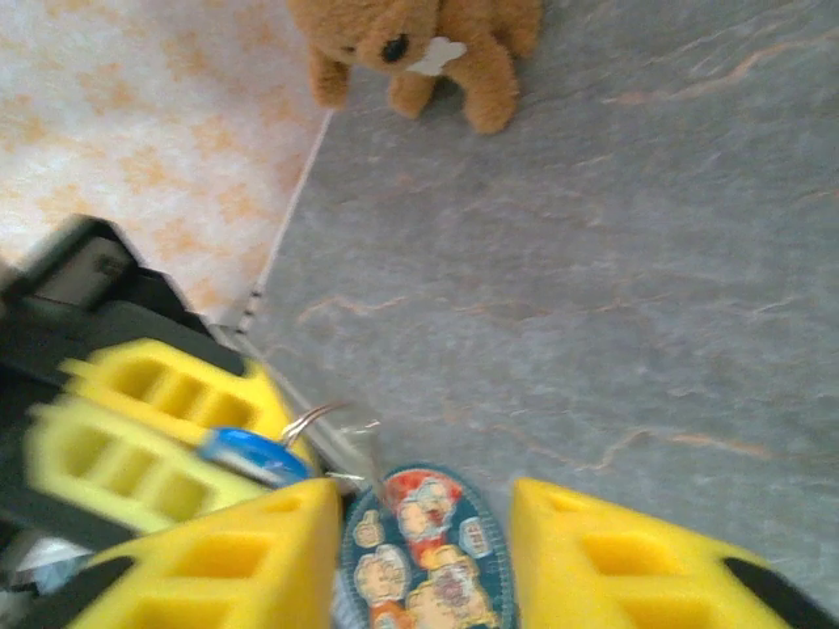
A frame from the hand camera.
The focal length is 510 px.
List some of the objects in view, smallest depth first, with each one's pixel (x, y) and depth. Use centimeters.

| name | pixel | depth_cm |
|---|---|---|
| brown teddy bear | [472, 43] | 42.5 |
| round cartoon sticker disc | [437, 557] | 44.0 |

